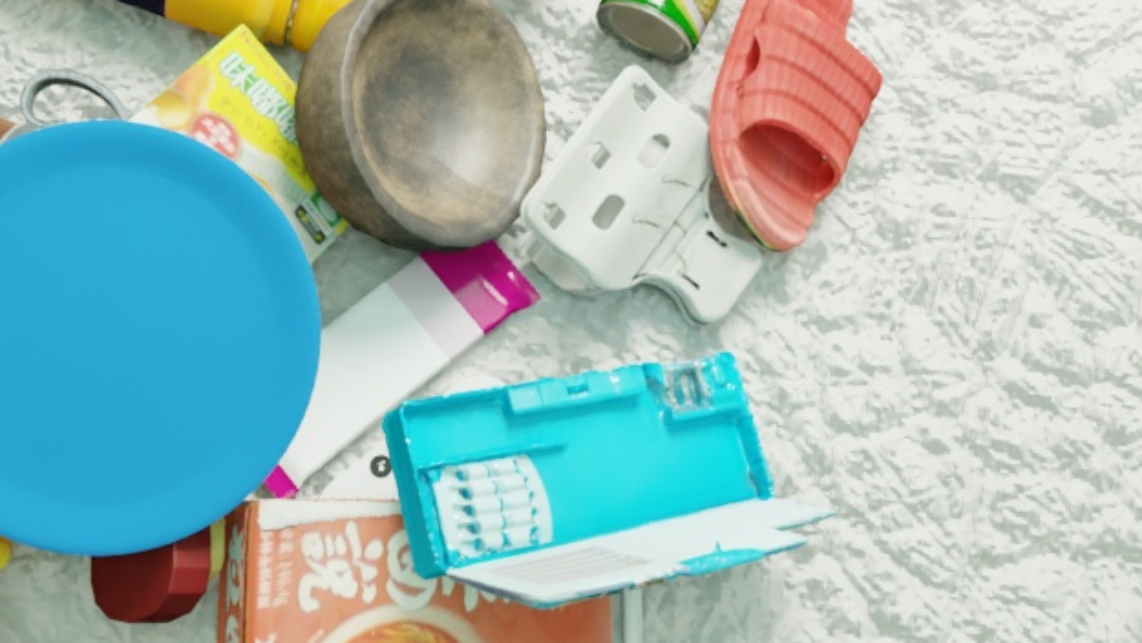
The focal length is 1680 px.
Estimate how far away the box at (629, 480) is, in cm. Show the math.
Edge pixels: (422, 577), (824, 511)
Physical size ≈ 21.9 cm
Apparent size = √((824 - 422)² + (577 - 511)²) = 407 px
Distance = focal length × physical size / apparent size = 1680 × 21.9 / 407 = 90.4 cm
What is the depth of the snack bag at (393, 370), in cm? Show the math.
Edge pixels: (264, 486), (526, 277)
Physical size ≈ 19.7 cm
Apparent size = √((526 - 264)² + (486 - 277)²) = 335 px
Distance = focal length × physical size / apparent size = 1680 × 19.7 / 335 = 98.8 cm
